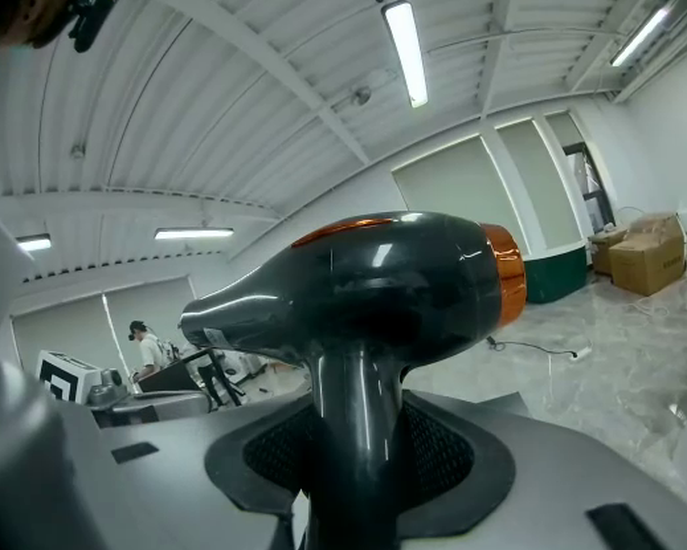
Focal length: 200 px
**Question:** Tell me: the spot at 279,153 or the spot at 338,218, which is nearer the camera?
**Answer:** The spot at 279,153.

**Question:** Tell me: the spot at 426,131 or the spot at 260,137, which is nearer the camera?
**Answer:** The spot at 260,137.

**Question:** Tell me: the spot at 417,126 or the spot at 302,208, which is nearer the camera?
**Answer:** The spot at 417,126.

**Question:** Can you estimate how far the spot at 302,208 is from the spot at 524,168? Give it in meters.
**Answer:** 3.70 m.

